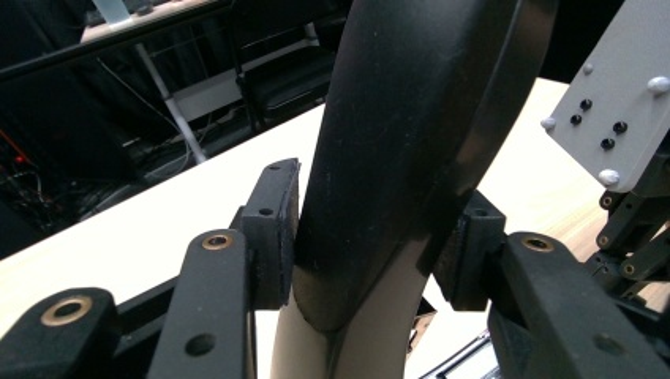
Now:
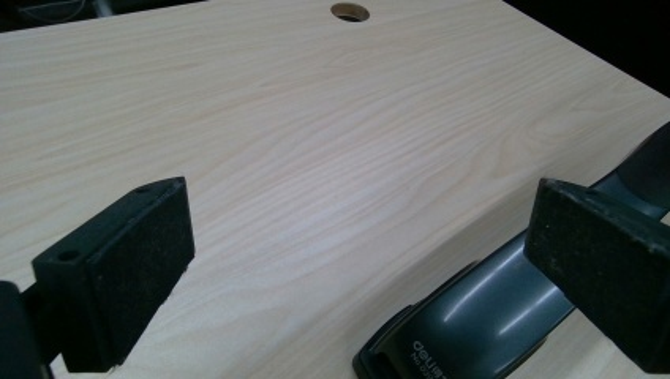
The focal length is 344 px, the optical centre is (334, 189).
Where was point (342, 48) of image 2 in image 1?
hidden
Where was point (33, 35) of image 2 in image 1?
[110, 211]
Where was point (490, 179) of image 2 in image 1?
hidden
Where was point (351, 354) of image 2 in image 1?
out of view
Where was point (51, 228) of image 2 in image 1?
hidden
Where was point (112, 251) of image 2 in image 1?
on the gripper
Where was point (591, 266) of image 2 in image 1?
on the gripper
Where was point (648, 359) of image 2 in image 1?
on the gripper
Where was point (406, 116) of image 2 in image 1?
hidden
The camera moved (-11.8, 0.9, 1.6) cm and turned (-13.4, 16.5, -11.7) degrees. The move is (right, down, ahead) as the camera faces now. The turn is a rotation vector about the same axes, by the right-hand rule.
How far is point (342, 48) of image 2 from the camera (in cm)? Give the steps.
Match in image 1: hidden, so can't triangulate
Depth by eye ≈ 37.9 cm
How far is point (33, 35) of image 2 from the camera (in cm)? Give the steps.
Match in image 1: (110, 211)
Lens distortion: small
With the camera's turn undone = (110, 211) rotated by (13.4, -16.5, 11.7) degrees = (-72, 50)
Disparity in x = -72 − 33 = -105 px
Pixels from centre = -72 − 334 = -406 px
Depth = (focal length × move right − pixels from centre × move ahead) ÷ disparity = (344 × (-11.8) − (-406) × 1.6) ÷ (-105) = (-4059.2 − (-649.6)) ÷ (-105) = -3409.6 ÷ (-105) = 32.5 cm
